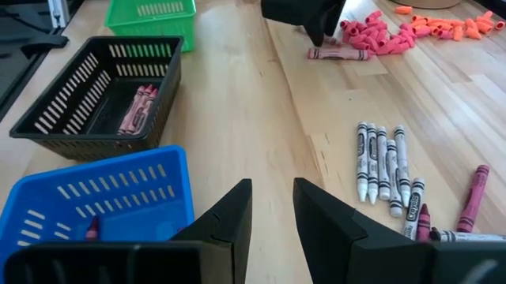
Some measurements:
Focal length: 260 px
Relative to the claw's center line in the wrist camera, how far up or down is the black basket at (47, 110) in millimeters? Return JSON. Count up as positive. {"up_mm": 2}
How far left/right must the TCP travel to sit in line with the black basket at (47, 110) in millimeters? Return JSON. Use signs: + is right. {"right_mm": -196}
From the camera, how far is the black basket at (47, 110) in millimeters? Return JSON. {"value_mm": 232}
